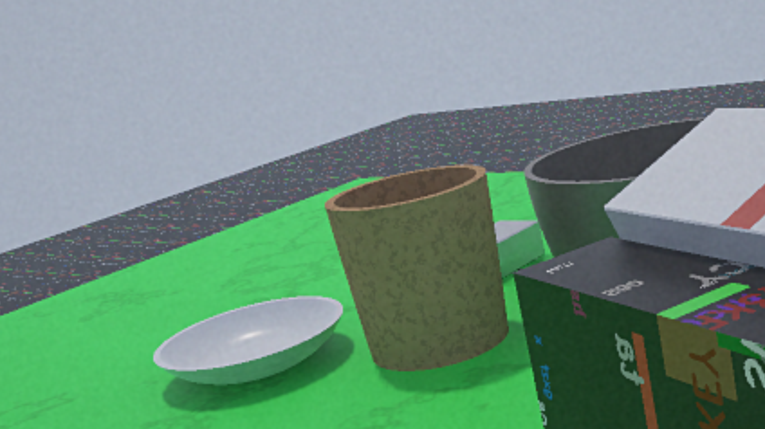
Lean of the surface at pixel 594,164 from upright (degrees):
6 deg
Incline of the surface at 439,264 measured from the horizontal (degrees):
87 deg
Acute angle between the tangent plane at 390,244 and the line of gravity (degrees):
3 deg
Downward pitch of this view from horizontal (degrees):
12 deg
